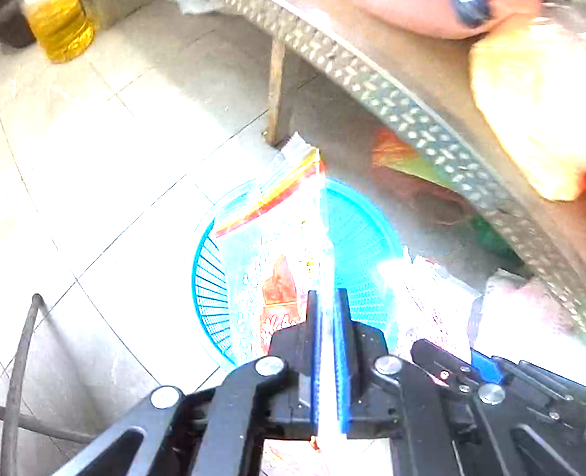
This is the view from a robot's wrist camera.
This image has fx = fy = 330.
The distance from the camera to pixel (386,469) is 488 millimetres.
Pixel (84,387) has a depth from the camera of 480 millimetres.
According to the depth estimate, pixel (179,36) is 701 millimetres from the camera.
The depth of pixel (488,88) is 247 millimetres.
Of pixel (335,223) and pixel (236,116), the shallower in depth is pixel (335,223).
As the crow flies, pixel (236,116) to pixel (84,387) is 622 millimetres.
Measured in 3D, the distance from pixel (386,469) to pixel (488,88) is 624 millimetres.
